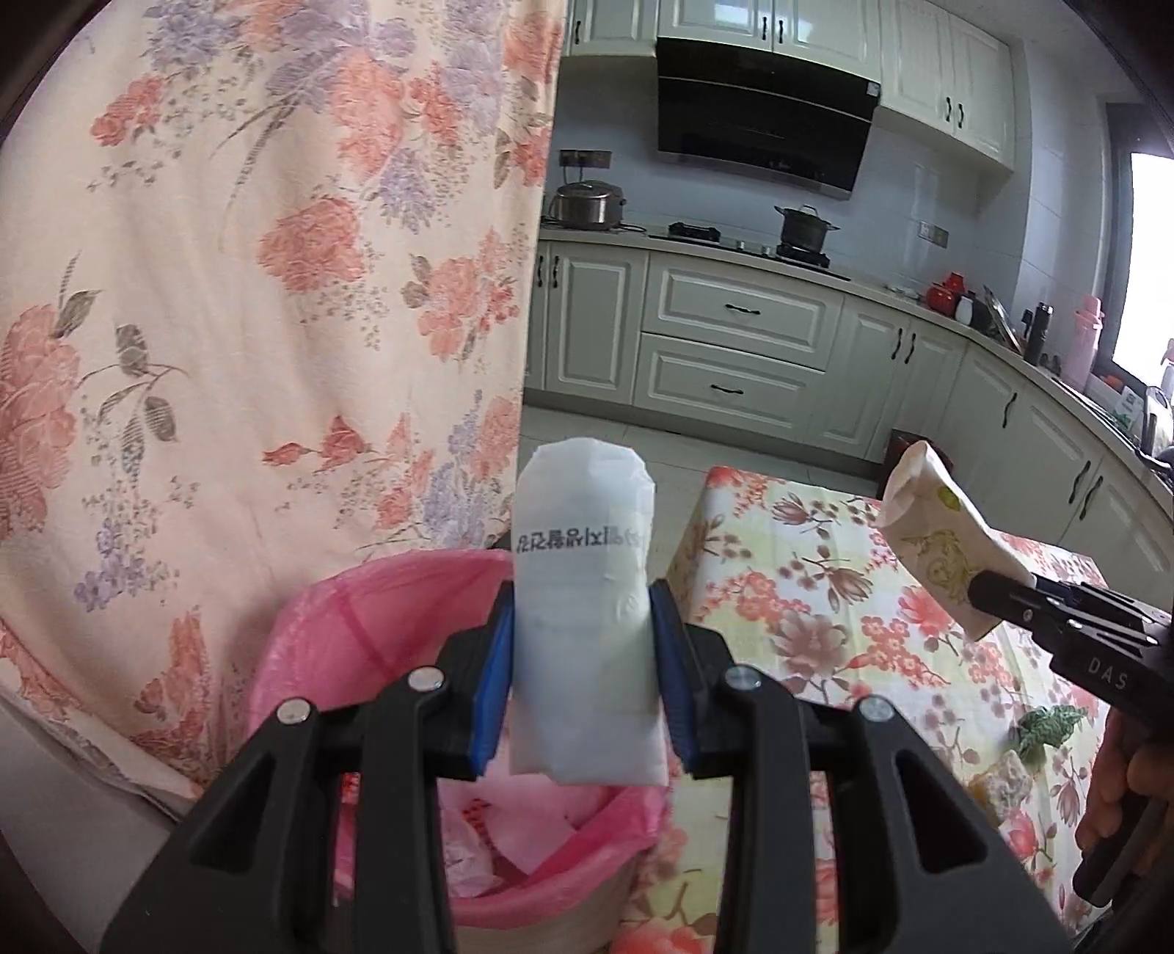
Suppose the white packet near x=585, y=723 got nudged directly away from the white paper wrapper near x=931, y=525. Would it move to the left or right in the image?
Left
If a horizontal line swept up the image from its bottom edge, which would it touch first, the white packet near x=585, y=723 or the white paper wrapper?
The white packet
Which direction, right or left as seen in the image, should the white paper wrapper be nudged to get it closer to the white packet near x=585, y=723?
Left
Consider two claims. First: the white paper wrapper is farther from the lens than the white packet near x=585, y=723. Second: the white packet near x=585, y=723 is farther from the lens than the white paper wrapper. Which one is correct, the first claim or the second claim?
The first claim
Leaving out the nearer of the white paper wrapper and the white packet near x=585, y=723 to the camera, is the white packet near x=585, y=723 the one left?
No
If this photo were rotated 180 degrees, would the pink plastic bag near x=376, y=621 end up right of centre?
Yes
